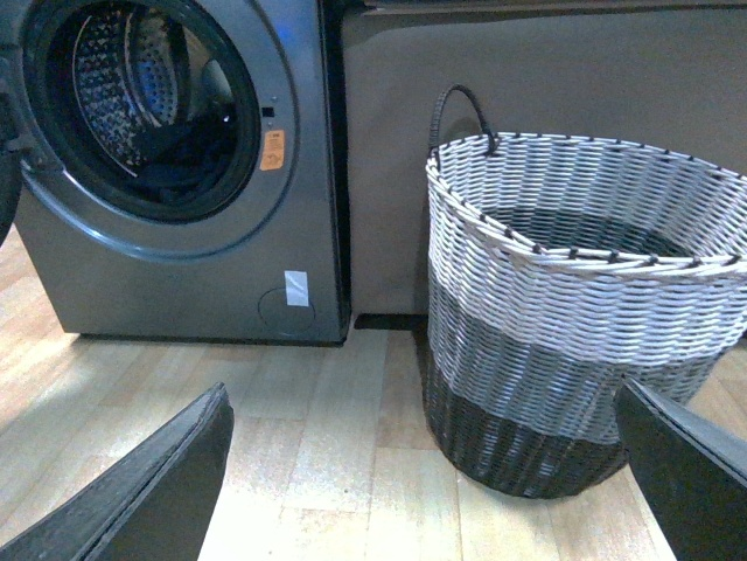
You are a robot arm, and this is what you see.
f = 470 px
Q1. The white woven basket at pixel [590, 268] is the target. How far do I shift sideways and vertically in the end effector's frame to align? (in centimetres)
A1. 19.1 cm to the right / 13.1 cm down

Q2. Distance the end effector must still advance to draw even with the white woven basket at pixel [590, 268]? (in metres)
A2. 0.305 m

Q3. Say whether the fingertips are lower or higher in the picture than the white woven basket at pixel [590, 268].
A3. lower

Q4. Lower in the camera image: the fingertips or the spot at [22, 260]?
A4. the fingertips

